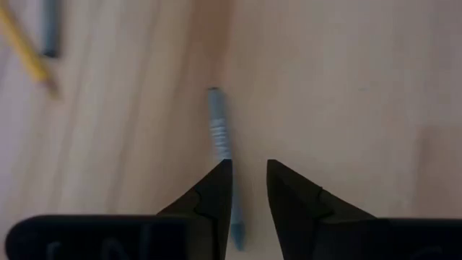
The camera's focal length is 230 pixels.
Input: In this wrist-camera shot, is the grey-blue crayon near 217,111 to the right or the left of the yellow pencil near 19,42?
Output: right
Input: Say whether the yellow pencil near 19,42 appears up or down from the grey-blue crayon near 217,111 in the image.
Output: up
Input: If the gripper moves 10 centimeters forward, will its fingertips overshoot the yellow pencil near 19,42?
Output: yes
